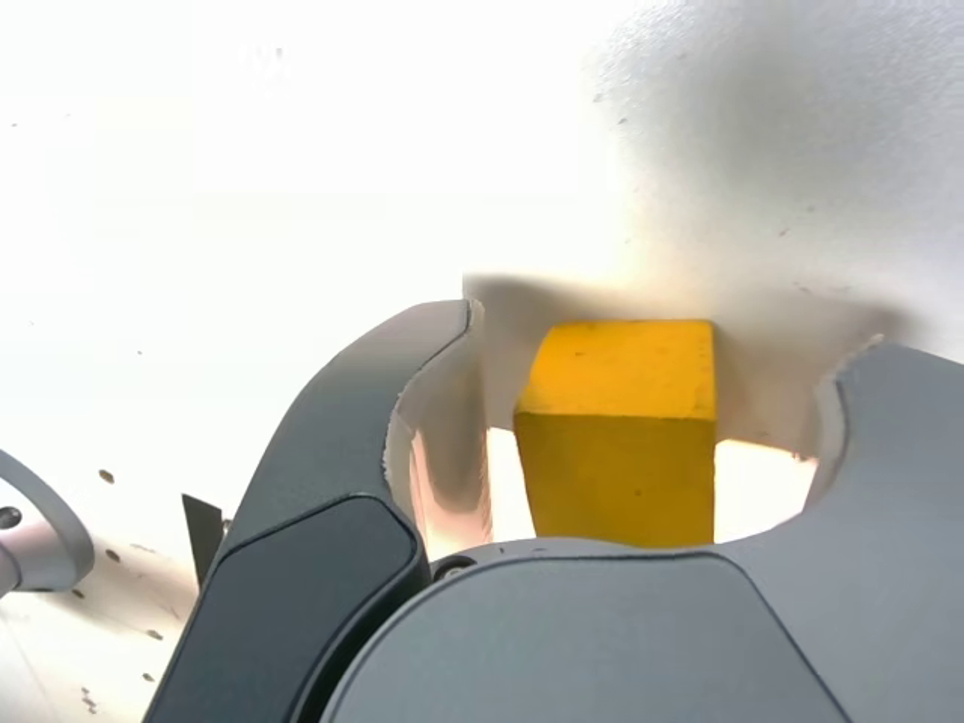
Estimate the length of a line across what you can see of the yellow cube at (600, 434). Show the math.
Physical span ≈ 3.8 cm
Edge pixels: (515, 434), (716, 434)
Span in pixels = 716 - 515 = 201 px
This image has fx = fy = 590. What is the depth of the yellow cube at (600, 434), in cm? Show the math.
Distance from the camera = focal length · physical span / span in pixels = 590 · 3.8 / 201 = 11.2 cm
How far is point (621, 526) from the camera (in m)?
0.12
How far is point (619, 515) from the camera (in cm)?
12.1
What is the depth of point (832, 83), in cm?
10.7
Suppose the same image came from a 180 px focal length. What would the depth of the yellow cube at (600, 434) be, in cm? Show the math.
Distance from the camera = focal length · physical span / span in pixels = 180 · 3.8 / 201 = 3.4 cm
